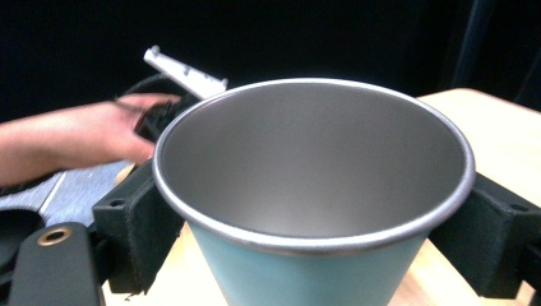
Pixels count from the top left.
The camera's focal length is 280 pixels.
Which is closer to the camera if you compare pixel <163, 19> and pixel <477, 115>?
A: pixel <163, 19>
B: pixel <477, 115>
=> B
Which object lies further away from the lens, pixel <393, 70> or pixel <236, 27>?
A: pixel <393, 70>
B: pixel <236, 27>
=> A
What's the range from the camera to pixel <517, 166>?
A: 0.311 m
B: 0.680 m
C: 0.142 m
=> A
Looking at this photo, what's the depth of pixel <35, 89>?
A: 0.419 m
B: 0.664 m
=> B
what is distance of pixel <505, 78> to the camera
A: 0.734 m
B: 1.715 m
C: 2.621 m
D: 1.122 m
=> D
